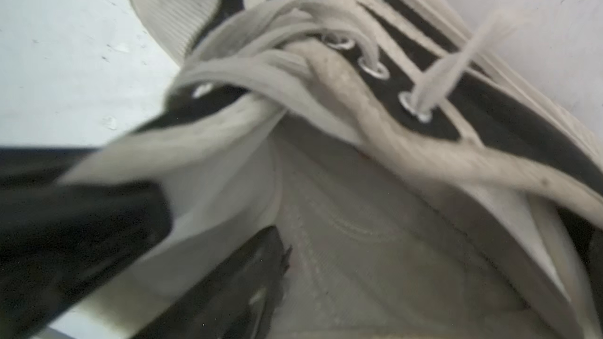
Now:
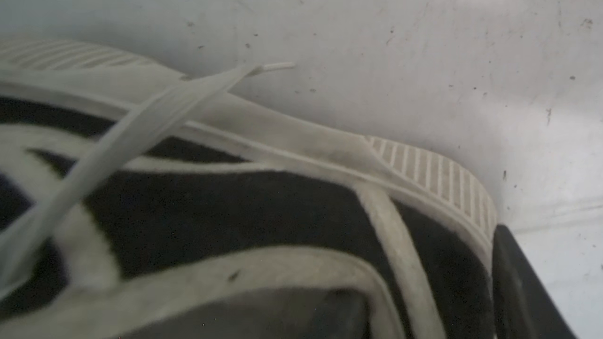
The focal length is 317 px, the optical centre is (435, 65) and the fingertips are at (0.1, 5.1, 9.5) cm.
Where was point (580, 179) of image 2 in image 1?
out of view
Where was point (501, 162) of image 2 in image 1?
out of view
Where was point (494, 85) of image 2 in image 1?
out of view
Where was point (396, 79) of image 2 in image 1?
[562, 35]
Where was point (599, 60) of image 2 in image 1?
out of view
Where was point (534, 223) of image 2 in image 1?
out of view
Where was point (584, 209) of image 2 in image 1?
out of view
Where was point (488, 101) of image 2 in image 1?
out of view
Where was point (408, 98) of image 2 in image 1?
[568, 54]
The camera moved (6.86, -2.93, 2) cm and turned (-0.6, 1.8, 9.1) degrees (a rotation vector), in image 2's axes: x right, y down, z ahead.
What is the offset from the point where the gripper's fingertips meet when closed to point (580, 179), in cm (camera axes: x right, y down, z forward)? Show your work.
Match in image 1: out of view, so can't triangulate
Depth by eye ≈ 13.8 cm
Right of the camera ≈ 6.3 cm
Down from the camera ≈ 4.7 cm
Offset = (right, down, depth) - fingertips = (6.3, 4.7, 13.8) - (0.1, 5.1, 9.5) = (6.2, -0.4, 4.3) cm
Is that point where the fingertips would close? no
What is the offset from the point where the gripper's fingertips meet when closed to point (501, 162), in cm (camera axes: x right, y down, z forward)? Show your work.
Match in image 1: out of view, so can't triangulate
Depth by eye ≈ 13.8 cm
Right of the camera ≈ 2.9 cm
Down from the camera ≈ 4.0 cm
Offset = (right, down, depth) - fingertips = (2.9, 4.0, 13.8) - (0.1, 5.1, 9.5) = (2.8, -1.1, 4.3) cm
Is that point where the fingertips would close? no
